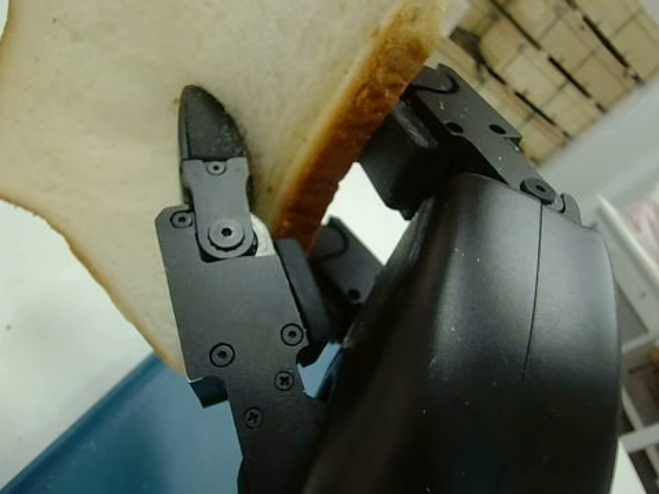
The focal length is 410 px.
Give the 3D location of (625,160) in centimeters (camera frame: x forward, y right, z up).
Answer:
(345.1, 243.0, 70.9)

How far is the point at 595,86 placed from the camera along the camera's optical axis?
10.102 ft

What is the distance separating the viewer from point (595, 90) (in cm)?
309.5

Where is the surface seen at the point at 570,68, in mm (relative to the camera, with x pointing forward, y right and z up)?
(3004, 1702, 1261)

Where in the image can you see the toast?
(175, 84)

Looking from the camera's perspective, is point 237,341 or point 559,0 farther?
point 559,0

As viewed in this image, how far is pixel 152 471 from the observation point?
0.187 m

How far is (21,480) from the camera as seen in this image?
156 mm

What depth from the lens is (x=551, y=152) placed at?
11.486ft

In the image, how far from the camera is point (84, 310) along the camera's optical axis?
0.717ft

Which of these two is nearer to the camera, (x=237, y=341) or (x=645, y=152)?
(x=237, y=341)

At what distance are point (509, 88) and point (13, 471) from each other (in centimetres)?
356.0

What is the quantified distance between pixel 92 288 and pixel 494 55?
337.0 centimetres

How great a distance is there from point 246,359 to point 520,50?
3488 millimetres

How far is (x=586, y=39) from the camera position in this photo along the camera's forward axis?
286.5cm

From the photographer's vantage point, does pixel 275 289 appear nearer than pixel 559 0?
Yes

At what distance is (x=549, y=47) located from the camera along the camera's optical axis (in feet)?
9.615

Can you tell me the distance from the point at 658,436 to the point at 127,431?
170.6cm
